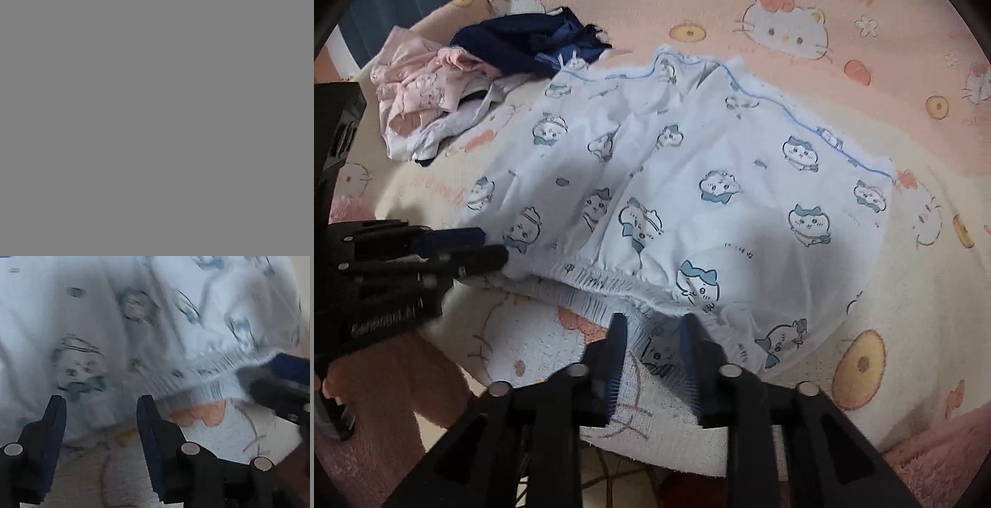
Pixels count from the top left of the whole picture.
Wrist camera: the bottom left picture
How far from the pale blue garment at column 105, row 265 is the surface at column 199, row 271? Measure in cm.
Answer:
8 cm.
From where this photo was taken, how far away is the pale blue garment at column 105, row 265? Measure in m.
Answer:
0.17 m.
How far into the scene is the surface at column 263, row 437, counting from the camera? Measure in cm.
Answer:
19 cm.
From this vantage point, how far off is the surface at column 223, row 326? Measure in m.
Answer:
0.19 m.
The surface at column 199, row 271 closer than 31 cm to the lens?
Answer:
Yep.
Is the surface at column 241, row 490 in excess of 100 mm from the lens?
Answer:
Nope.
